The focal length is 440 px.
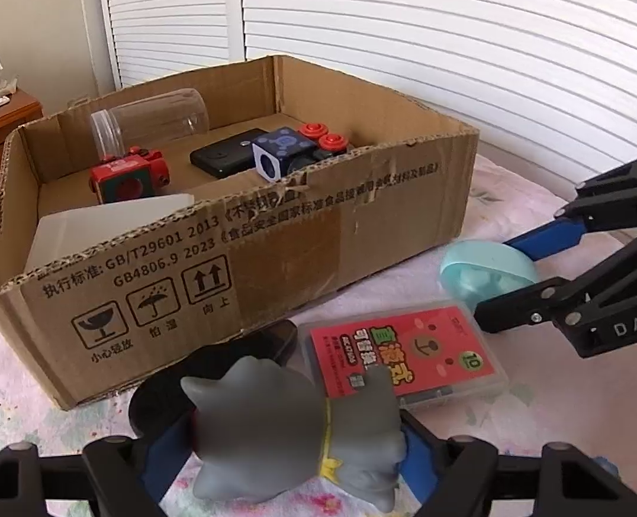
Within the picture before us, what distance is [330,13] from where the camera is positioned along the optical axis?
570mm

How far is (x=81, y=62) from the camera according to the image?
121.3cm

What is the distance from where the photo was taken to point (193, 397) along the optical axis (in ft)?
0.399

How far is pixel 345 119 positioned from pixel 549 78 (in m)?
0.253

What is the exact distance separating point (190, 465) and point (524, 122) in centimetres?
47.8

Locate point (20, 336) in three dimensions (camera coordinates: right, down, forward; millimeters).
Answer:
(-112, 26, 137)

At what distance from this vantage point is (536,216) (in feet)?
0.967

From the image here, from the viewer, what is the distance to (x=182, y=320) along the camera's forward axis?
18.2 centimetres

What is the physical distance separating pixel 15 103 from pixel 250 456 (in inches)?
44.68

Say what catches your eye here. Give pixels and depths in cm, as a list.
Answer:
- grey cat figurine (291, 430): 12.2 cm

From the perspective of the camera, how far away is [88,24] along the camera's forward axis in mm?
1150

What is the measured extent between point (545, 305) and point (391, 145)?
0.099m

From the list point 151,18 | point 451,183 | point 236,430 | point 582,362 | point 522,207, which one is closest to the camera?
point 236,430

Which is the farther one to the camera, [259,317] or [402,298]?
[402,298]

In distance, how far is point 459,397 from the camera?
18.2 centimetres

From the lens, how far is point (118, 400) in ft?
0.583

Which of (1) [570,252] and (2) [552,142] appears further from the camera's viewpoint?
(2) [552,142]

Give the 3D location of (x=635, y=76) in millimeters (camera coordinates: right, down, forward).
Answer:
(315, -191, 327)
